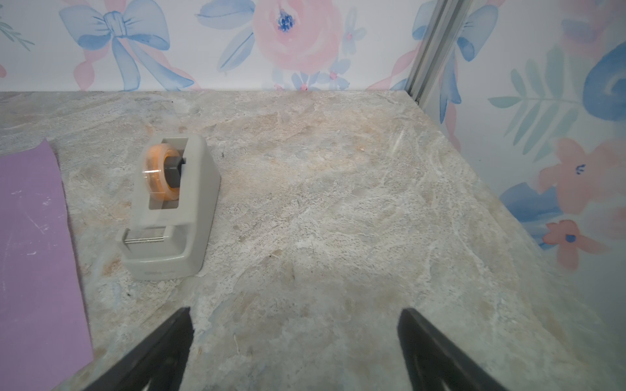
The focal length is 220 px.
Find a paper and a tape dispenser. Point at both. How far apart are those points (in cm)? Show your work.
Paper: pixel (44, 331), depth ≈ 14.9 cm
Tape dispenser: pixel (161, 245), depth ≈ 15.1 cm
Difference in the image plane ≈ 9.7 cm
Depth difference = 15.1 − 14.9 = 0.2 cm
Total distance = √(difference in the image plane² + depth difference²) = √(9.7² + 0.2²) = 9.7 cm
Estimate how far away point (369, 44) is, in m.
0.39
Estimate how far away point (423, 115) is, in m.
0.35
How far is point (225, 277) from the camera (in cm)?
17.7
